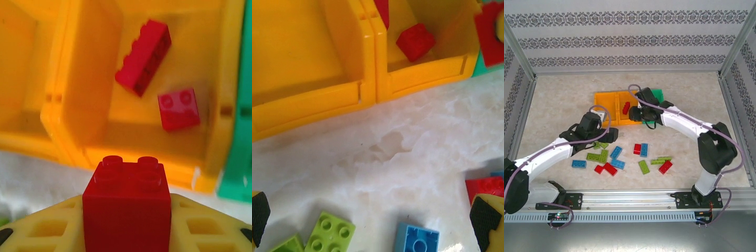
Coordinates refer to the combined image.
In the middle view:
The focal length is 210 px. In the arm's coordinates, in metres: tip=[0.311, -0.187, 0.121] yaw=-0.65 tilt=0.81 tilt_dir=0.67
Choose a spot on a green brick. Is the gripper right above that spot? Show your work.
Green brick: at (330, 231)
Spot straight below the gripper: (339, 199)
Gap right in the image ≈ -0.008 m
Gap up in the image ≈ -0.025 m
Image right, in the arm's axes = (cos(yaw), sin(yaw)) = (cos(-0.65), sin(-0.65)) = (0.796, -0.605)
Image up, in the arm's axes = (-sin(yaw), cos(yaw)) = (0.605, 0.796)
Move = gap right * image right + gap up * image up = -0.008 * (0.796, -0.605) + (-0.025) * (0.605, 0.796) = (-0.021, -0.015) m
New position = tip + move = (0.311, -0.187) + (-0.021, -0.015) = (0.290, -0.202) m
Distance to move = sqrt((-0.021)^2 + (-0.015)^2) = 0.026 m
Lined up (within 0.02 m)? 0.026 >= 0.02, so no
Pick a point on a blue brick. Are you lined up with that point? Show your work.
Blue brick: at (415, 239)
Spot straight below the gripper: (339, 199)
Gap right in the image ≈ 0.065 m
Gap up in the image ≈ -0.033 m
Image right, in the arm's axes = (cos(yaw), sin(yaw)) = (cos(-0.65), sin(-0.65)) = (0.796, -0.605)
Image up, in the arm's axes = (-sin(yaw), cos(yaw)) = (0.605, 0.796)
Move = gap right * image right + gap up * image up = 0.065 * (0.796, -0.605) + (-0.033) * (0.605, 0.796) = (0.032, -0.066) m
New position = tip + move = (0.311, -0.187) + (0.032, -0.066) = (0.343, -0.253) m
Distance to move = sqrt(0.032^2 + (-0.066)^2) = 0.073 m
Lined up (within 0.02 m)? 0.073 >= 0.02, so no
